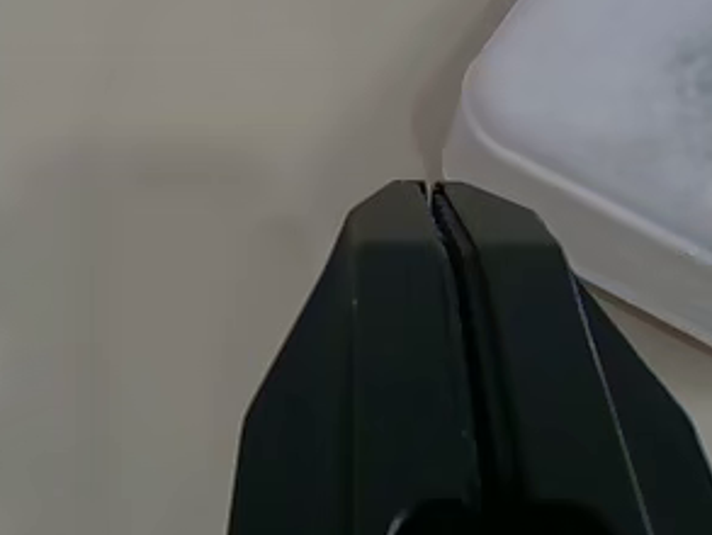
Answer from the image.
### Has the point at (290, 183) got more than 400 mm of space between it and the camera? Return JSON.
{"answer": false}

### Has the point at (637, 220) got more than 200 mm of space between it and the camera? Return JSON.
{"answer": false}

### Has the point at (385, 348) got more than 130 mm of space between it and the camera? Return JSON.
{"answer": false}

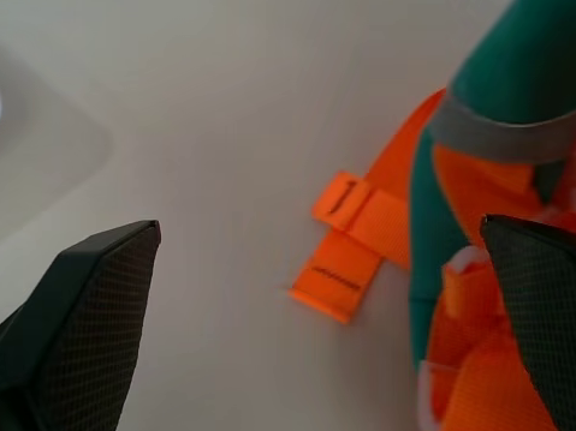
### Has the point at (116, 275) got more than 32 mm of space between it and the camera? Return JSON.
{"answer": true}

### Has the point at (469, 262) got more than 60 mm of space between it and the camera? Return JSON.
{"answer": true}

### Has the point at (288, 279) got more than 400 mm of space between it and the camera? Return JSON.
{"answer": false}

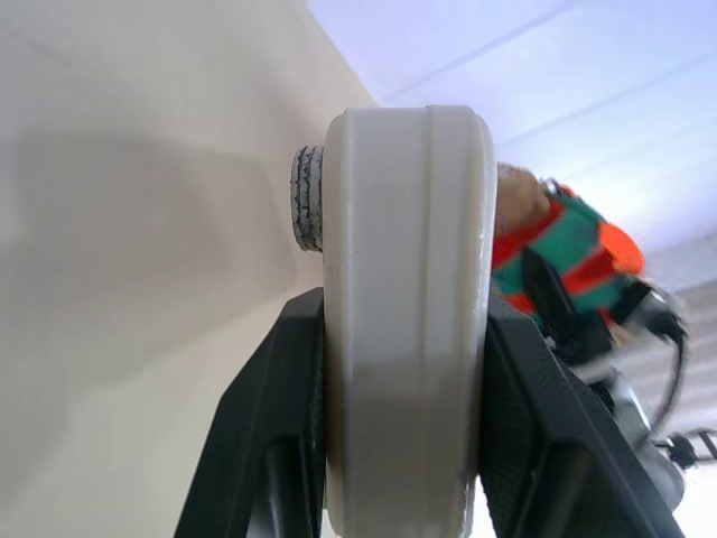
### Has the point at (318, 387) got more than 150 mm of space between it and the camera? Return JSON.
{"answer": false}

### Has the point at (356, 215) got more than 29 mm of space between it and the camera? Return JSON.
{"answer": true}

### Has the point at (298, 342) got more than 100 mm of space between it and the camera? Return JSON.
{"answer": false}

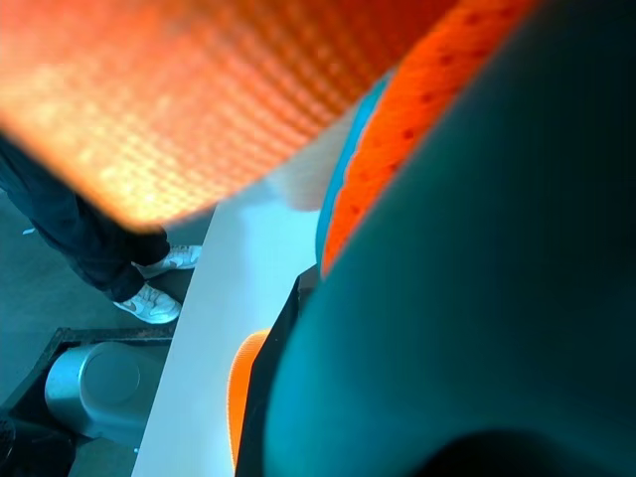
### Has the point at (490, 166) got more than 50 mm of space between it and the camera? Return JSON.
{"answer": true}

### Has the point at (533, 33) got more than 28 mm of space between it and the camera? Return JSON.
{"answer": true}

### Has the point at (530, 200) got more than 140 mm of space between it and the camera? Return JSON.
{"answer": false}

